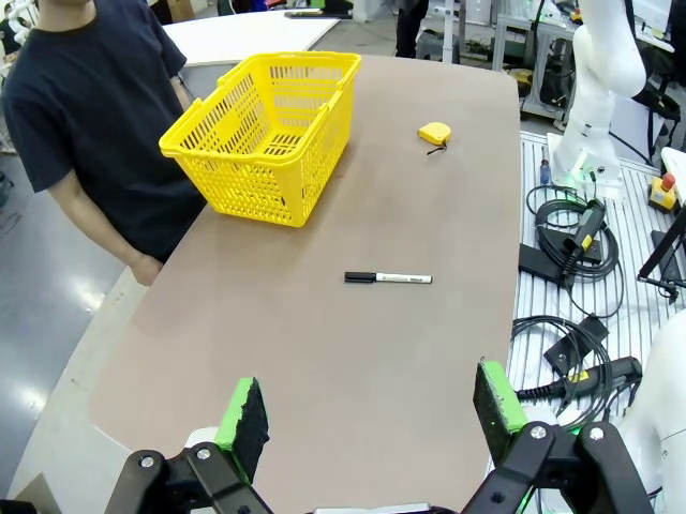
I want to know how far the spot at pixel (465, 332) is from the camera.
Answer: 53.7 cm
What distance separates the spot at pixel (105, 464) from the camera?
Answer: 121.5 cm
Identify whichever of the person near (91, 107) and the basket near (263, 133) lies farther from the camera.
Answer: The basket
